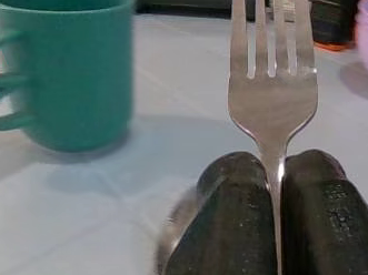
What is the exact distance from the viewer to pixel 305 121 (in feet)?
0.363

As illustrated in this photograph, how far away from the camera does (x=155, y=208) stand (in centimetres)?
24.3

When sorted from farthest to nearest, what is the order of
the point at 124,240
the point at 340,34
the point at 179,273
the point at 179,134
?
the point at 340,34 > the point at 179,134 > the point at 124,240 > the point at 179,273

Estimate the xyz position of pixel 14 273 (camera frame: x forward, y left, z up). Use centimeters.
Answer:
(20.1, 7.3, -5.9)

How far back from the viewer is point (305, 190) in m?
0.074

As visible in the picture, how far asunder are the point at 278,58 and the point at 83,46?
15.7cm

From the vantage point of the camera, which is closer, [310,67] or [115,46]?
[310,67]

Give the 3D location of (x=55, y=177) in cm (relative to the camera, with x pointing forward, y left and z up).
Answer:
(26.7, 7.3, -2.4)

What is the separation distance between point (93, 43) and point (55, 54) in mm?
21

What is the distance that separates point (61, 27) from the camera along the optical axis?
241 mm

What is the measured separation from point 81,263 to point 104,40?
0.119 metres

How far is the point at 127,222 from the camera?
9.18 inches

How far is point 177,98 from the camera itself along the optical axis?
37.2 centimetres

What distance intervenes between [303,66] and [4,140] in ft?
0.783

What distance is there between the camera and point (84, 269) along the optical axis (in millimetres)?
204

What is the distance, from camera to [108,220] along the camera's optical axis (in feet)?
0.767

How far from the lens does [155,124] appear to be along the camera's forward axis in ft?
1.080

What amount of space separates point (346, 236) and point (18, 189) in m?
0.226

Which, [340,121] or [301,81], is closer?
[301,81]

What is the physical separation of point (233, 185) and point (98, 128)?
0.214 metres

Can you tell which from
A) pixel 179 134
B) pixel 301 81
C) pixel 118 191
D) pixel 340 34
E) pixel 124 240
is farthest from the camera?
pixel 340 34

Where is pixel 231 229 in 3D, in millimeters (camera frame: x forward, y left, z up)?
(64, -7, -13)

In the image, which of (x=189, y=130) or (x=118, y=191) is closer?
(x=118, y=191)
